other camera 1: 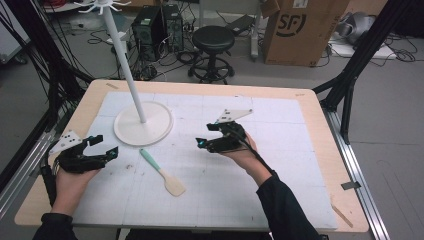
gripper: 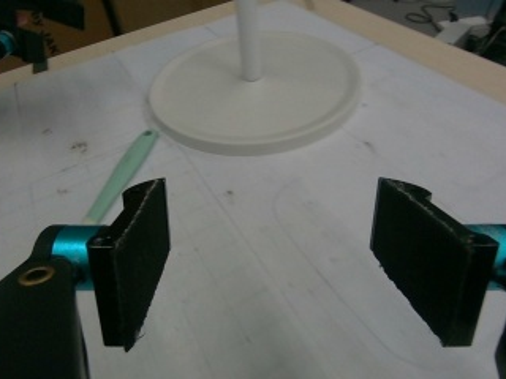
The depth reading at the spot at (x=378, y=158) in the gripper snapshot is 263mm.
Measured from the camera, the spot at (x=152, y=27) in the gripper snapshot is 525mm away.
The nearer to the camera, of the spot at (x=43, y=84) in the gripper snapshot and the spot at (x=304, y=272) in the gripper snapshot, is the spot at (x=304, y=272) in the gripper snapshot.
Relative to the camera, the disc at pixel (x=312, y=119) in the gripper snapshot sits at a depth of 286mm.
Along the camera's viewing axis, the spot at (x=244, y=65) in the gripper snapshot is 331mm out.
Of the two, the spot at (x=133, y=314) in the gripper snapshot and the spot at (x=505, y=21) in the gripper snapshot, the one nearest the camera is the spot at (x=133, y=314) in the gripper snapshot.
